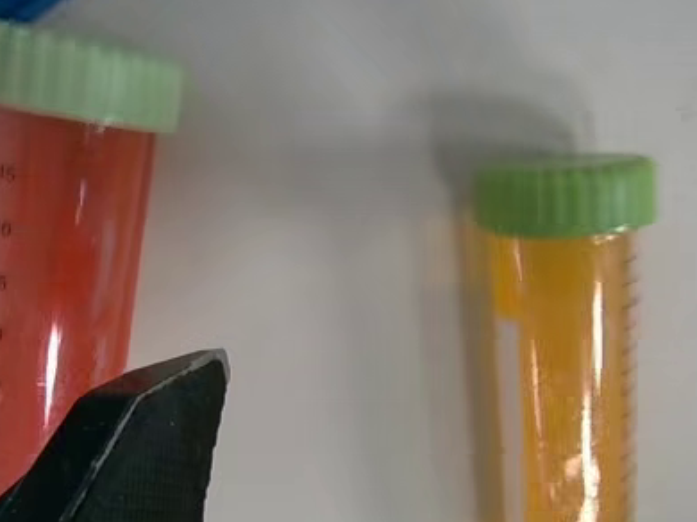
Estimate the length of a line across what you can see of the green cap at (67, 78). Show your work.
True size ≈ 1.3 cm
Edges: (60, 115), (75, 38)
Size in the image = √((75 - 60)² + (115 - 38)²) = 78 px
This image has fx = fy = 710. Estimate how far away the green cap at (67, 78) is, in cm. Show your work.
Depth = focal length × true size / size in the image = 710 × 1.3 / 78 = 11.8 cm
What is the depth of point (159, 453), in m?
0.077
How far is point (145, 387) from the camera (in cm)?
7.7
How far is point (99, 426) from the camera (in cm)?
6.9
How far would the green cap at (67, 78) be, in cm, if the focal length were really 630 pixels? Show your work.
Depth = focal length × true size / size in the image = 630 × 1.3 / 78 = 10.5 cm
